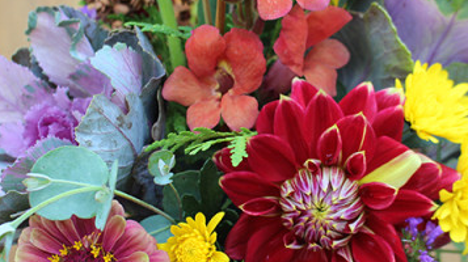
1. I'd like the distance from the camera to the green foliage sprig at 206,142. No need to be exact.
about 37 cm
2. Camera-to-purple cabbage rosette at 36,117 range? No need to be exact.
about 38 cm
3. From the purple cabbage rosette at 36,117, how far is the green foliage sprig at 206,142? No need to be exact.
about 8 cm
